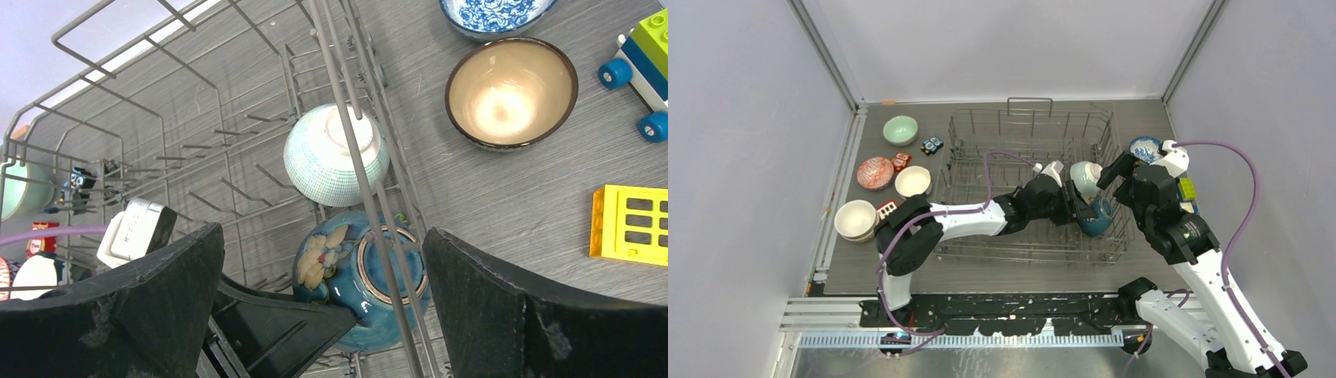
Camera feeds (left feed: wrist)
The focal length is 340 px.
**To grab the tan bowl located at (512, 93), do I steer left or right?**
right

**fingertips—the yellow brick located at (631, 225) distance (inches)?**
roughly 11.5 in

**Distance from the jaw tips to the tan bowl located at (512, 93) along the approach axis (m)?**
roughly 0.228 m

